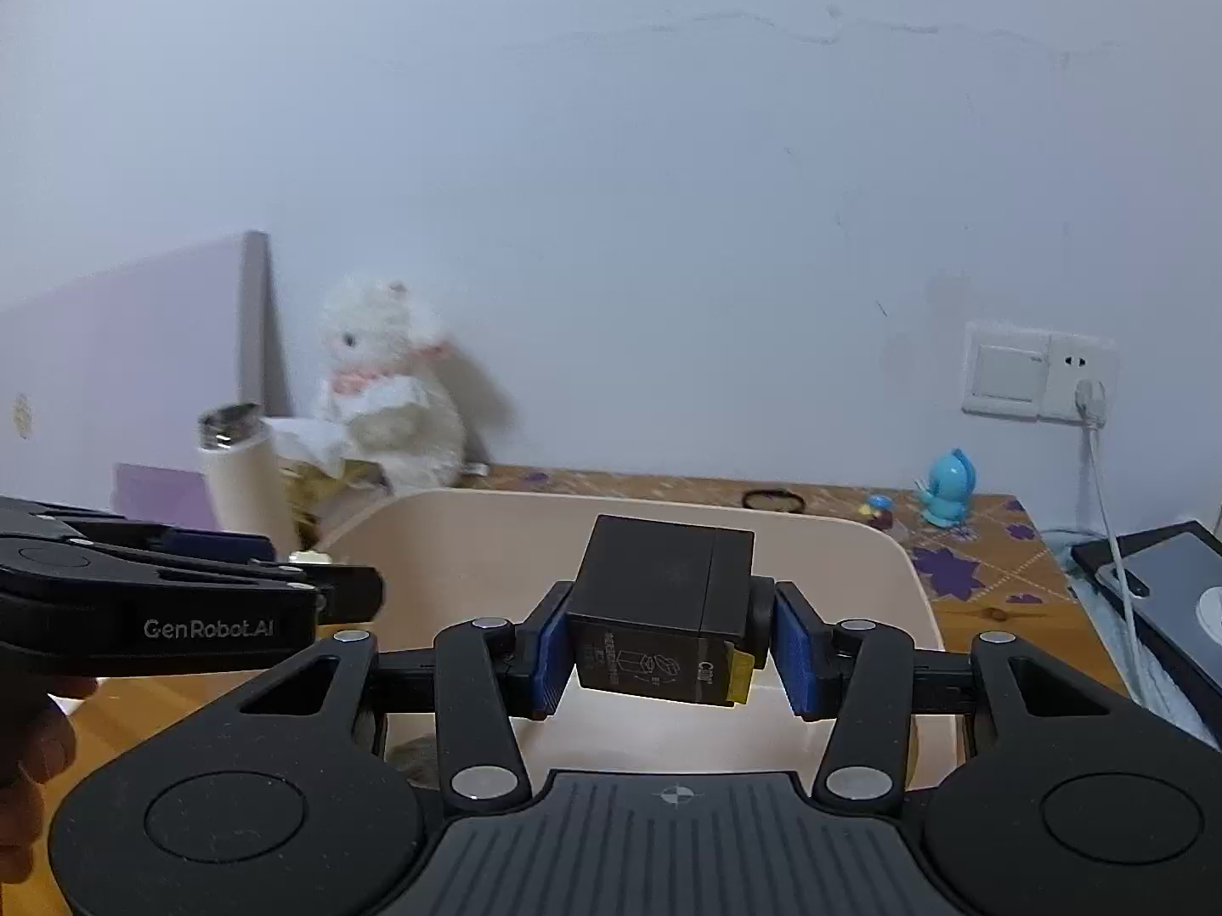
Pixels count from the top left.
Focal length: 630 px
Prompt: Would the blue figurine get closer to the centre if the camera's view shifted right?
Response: Yes

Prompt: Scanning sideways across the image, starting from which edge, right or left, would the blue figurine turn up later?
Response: Left

